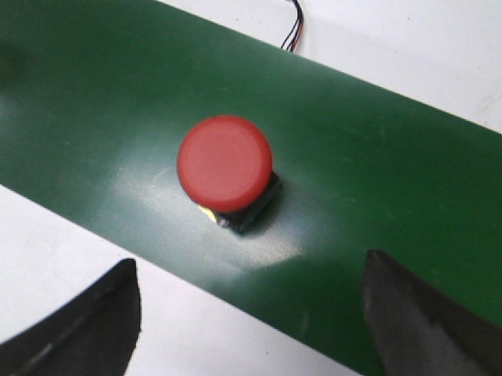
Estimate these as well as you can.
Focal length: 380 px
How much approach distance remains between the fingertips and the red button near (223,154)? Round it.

4 cm.

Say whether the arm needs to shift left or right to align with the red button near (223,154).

Left.

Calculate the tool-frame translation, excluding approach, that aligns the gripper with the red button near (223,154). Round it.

1 cm left / 3 cm up.

